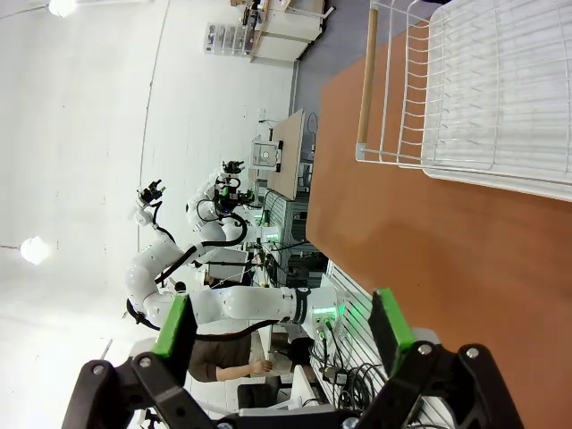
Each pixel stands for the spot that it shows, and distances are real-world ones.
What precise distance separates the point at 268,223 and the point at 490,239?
94.29 inches

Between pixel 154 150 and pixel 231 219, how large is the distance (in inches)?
190.40

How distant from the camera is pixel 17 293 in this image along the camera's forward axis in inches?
175.13

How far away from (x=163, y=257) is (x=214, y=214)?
25.5cm

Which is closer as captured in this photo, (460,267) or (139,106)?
(460,267)

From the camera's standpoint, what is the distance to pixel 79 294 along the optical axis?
5.10 meters

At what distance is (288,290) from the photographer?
3.525 ft

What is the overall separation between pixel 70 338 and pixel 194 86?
15.894ft

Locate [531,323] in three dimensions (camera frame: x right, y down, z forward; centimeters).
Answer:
(29.3, 12.3, 29.3)

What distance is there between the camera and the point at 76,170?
508.4 centimetres

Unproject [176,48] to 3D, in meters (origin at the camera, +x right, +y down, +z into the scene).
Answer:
(-2.014, -3.139, 5.102)

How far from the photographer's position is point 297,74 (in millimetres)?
5802

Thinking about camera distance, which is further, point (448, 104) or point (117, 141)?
point (117, 141)

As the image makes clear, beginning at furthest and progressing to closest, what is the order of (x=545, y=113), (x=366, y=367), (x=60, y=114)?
(x=60, y=114) → (x=366, y=367) → (x=545, y=113)

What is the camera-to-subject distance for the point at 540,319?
0.28 meters

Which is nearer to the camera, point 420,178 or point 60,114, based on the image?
point 420,178

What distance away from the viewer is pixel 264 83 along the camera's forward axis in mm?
5694

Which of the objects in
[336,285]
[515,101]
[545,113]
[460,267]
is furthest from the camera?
[336,285]

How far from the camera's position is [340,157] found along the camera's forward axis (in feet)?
3.11

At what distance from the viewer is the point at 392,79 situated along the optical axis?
0.66 metres

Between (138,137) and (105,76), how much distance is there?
1375 millimetres

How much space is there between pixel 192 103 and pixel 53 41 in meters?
3.22

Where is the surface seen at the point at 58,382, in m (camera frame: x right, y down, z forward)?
(-3.160, 2.244, 3.262)
